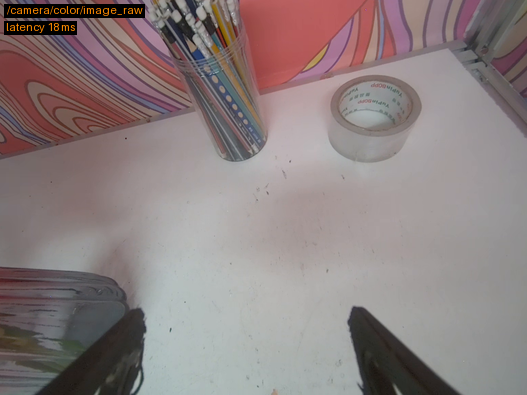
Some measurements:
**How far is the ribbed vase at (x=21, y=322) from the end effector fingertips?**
0.201 m

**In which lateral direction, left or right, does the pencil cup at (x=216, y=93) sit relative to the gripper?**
left

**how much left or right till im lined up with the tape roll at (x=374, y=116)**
right: 0.177 m

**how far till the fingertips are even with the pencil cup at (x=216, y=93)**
0.208 m

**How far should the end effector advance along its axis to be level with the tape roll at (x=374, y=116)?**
0.273 m

